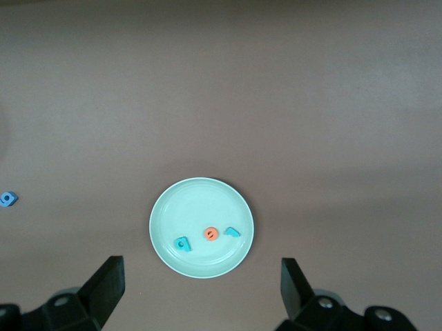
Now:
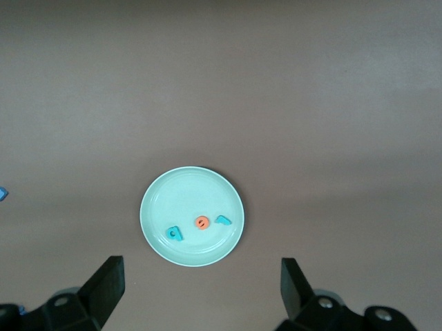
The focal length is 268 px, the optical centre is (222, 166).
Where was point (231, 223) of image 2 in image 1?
[239, 235]
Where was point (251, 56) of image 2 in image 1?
[265, 70]
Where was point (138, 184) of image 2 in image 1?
[148, 193]
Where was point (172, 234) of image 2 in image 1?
[180, 245]
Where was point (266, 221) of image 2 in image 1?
[275, 234]
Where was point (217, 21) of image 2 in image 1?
[232, 35]
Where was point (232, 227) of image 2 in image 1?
[241, 240]
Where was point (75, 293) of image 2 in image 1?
on the gripper
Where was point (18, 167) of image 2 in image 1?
[30, 173]
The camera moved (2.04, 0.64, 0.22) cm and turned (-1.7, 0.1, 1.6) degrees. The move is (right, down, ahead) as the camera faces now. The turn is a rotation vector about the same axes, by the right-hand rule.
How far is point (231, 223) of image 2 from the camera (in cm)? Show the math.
Match in image 1: (239, 235)
Lens distortion: small
Without the rotation = (239, 235) rotated by (1.7, -0.1, -1.6) degrees = (240, 226)
Disparity in x = 240 - 231 = 9 px, too small to triangulate
Depth by eye ≈ 51.8 cm
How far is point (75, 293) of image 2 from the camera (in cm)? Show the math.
Match in image 1: it moves with the camera, so can't triangulate
Depth by eye ≈ 11.3 cm
